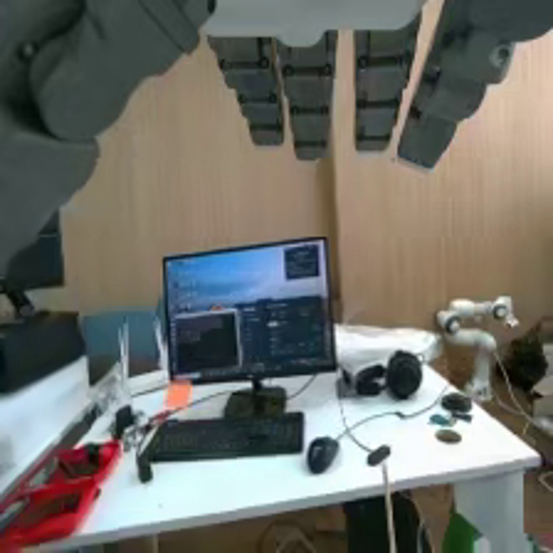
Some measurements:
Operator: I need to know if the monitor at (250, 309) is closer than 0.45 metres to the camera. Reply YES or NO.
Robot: NO.
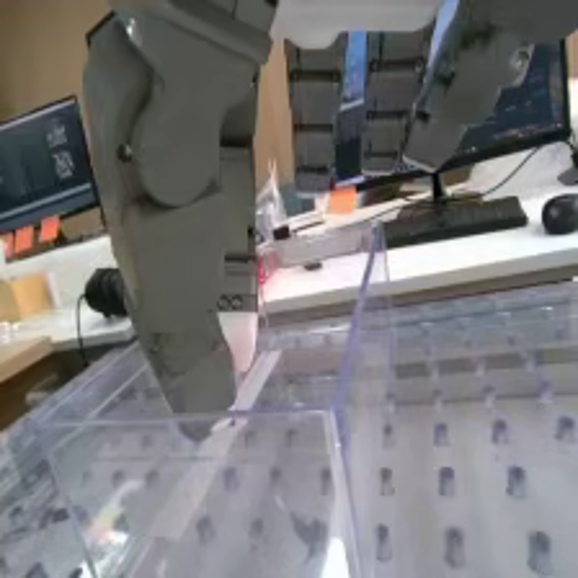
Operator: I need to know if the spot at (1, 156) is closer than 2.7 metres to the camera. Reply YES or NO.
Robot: YES.
